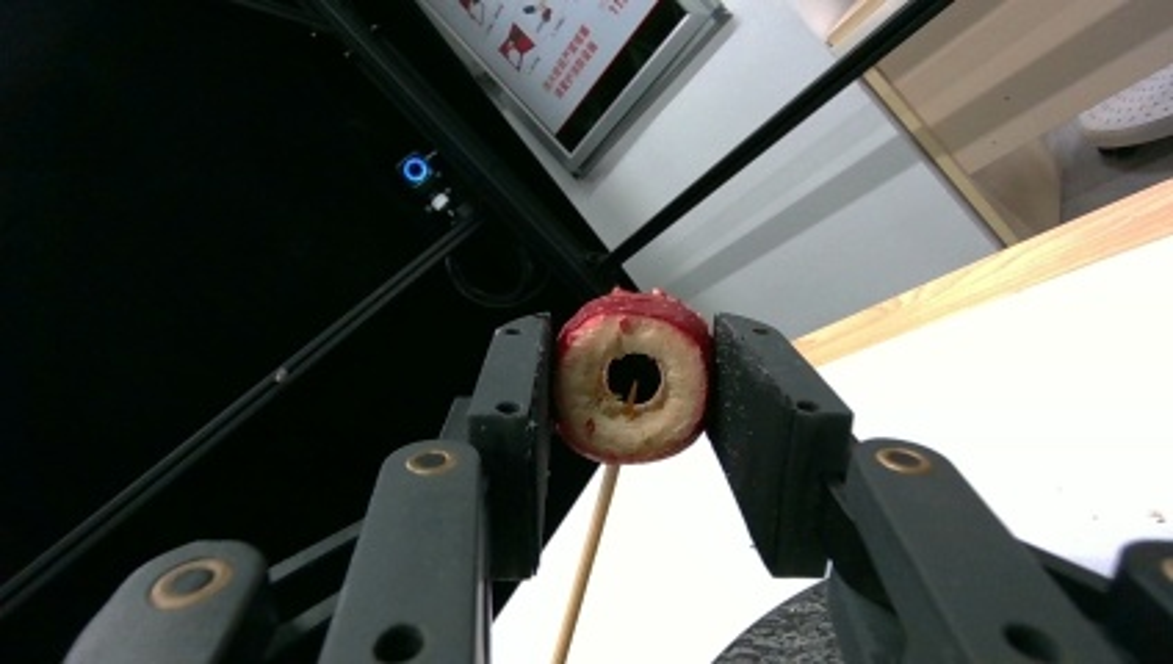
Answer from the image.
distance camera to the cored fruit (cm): 10.3
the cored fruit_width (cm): 2.6
